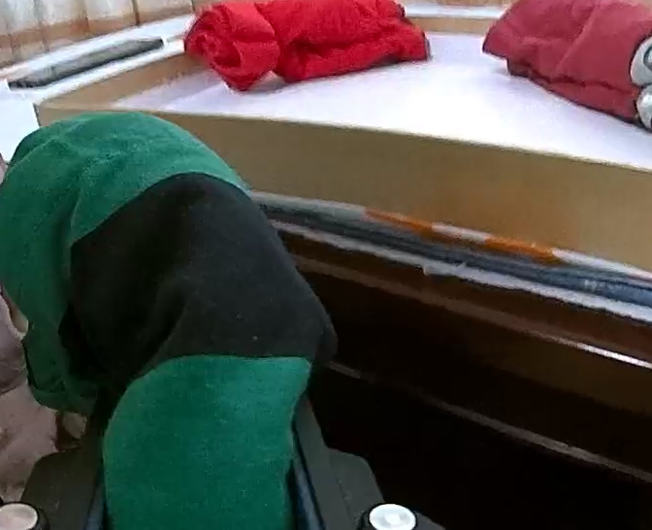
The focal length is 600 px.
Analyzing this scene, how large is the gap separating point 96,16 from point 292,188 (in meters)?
0.86

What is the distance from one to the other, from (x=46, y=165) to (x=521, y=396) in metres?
0.13

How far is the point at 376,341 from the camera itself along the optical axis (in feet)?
0.59

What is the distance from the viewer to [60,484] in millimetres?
76

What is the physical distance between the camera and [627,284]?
0.469ft

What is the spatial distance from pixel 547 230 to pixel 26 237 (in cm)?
13.5

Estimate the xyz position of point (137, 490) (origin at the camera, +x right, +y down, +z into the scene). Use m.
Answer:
(-0.025, 0.031, 0.075)

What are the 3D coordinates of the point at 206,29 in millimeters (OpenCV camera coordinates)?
(-68, -143, 337)

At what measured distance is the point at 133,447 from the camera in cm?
7.8

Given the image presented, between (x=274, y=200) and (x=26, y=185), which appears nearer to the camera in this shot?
(x=26, y=185)

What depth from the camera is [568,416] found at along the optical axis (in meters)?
0.15

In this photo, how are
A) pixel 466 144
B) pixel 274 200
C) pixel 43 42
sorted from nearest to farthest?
1. pixel 466 144
2. pixel 274 200
3. pixel 43 42

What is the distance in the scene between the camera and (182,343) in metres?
0.09

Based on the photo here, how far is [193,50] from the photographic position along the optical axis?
352mm

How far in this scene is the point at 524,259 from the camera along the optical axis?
0.16 metres

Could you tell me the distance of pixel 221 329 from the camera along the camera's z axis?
0.289 ft

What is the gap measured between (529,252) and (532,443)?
55 mm

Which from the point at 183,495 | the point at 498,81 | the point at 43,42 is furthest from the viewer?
the point at 43,42

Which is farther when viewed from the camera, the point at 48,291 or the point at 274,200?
the point at 274,200

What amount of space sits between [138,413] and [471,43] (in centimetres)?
37.0

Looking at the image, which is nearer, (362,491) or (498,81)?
(362,491)

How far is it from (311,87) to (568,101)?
0.486 feet

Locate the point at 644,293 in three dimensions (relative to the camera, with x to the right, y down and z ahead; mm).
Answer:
(84, 8, 140)
